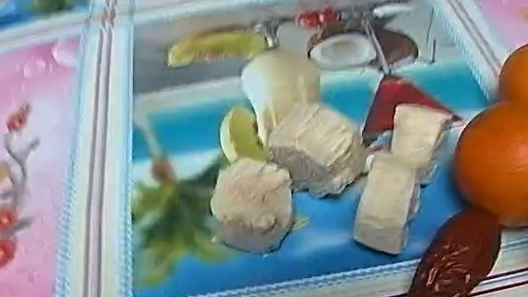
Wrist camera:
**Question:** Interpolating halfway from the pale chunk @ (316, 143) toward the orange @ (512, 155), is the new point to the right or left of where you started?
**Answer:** Right

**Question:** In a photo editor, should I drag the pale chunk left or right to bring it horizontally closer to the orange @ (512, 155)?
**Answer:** Right

